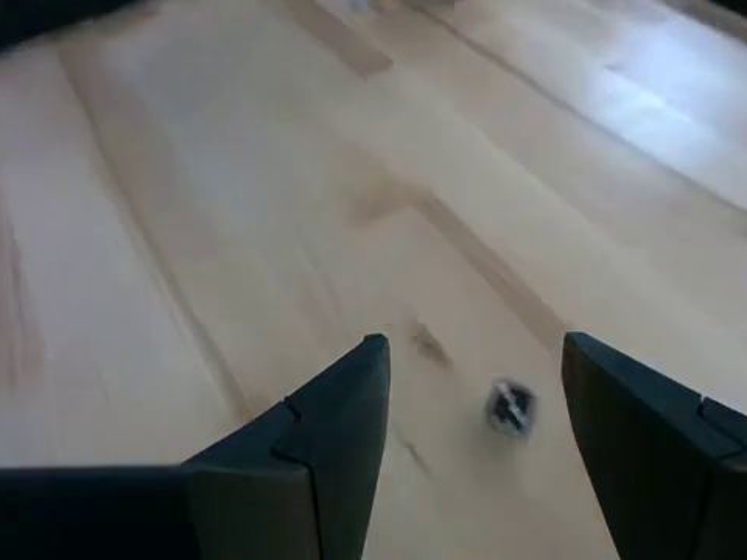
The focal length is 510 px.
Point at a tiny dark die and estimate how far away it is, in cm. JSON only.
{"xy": [511, 406], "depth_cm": 17.6}
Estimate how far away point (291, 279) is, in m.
0.220
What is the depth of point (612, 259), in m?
0.212
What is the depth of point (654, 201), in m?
0.228
